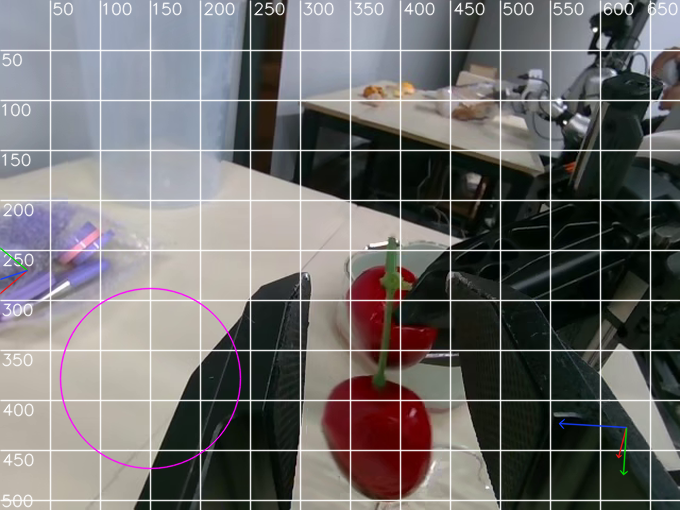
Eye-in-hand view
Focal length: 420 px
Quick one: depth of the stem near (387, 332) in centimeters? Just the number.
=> 10.3
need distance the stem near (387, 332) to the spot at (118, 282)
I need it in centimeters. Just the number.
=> 36.7
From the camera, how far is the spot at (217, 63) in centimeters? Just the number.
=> 54.2
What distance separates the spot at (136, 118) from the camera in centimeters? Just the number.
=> 50.1
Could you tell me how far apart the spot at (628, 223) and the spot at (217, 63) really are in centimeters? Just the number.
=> 54.4
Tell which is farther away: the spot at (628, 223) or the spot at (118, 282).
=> spot at (118, 282)
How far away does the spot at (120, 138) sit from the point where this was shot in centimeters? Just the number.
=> 50.6
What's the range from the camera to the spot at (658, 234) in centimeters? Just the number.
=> 11.7
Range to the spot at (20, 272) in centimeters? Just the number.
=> 34.6
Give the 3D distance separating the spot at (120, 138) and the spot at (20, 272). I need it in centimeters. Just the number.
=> 22.4
